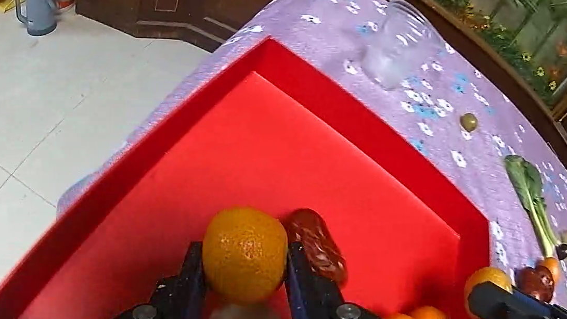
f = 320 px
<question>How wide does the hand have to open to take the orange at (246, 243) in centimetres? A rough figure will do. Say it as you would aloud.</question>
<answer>Three centimetres</answer>
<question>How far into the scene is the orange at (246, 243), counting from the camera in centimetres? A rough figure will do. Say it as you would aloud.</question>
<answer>Ten centimetres</answer>
